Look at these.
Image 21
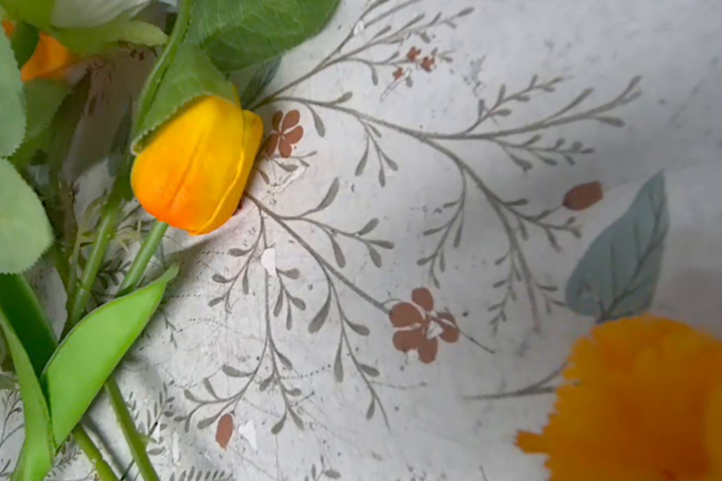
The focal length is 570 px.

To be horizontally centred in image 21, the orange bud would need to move right.
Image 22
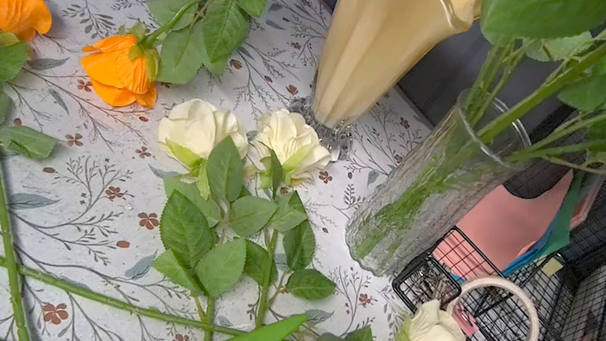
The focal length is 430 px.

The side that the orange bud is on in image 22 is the left.
